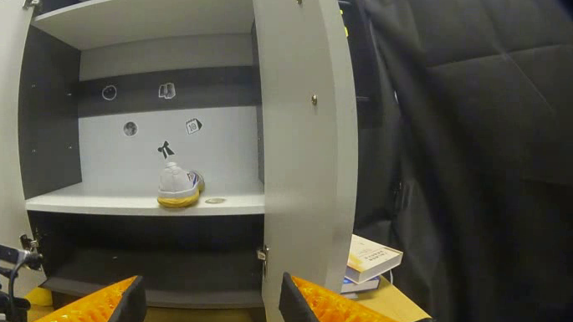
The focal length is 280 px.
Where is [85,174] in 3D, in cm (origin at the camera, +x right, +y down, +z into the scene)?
(-53.3, 3.9, 56.8)

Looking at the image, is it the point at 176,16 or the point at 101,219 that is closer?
the point at 176,16

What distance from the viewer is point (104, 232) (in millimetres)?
596

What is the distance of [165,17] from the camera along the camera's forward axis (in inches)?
18.35

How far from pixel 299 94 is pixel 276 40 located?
106 mm

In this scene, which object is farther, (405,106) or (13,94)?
(405,106)

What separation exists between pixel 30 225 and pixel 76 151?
0.293 m

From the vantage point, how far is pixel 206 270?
489mm

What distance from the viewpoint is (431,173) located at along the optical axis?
34.73 inches

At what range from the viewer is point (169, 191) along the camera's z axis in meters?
0.369

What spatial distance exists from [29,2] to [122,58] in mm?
332

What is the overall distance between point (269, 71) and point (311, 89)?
160mm

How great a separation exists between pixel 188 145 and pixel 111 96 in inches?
10.30

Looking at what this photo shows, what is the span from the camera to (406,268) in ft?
3.089

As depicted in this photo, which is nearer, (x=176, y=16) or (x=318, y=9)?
(x=318, y=9)

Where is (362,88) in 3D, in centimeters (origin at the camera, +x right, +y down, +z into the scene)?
(33.5, -33.9, 106.2)

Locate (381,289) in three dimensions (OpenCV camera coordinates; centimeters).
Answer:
(31.0, 41.8, 67.9)

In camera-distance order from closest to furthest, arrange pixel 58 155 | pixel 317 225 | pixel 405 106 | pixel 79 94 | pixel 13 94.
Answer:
pixel 317 225 → pixel 13 94 → pixel 58 155 → pixel 79 94 → pixel 405 106

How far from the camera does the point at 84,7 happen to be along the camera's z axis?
12.72 inches

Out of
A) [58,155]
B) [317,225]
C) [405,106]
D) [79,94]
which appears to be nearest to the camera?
[317,225]

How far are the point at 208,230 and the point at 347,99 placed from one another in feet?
1.988

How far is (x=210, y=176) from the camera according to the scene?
25.77 inches

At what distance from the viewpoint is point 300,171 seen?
239mm
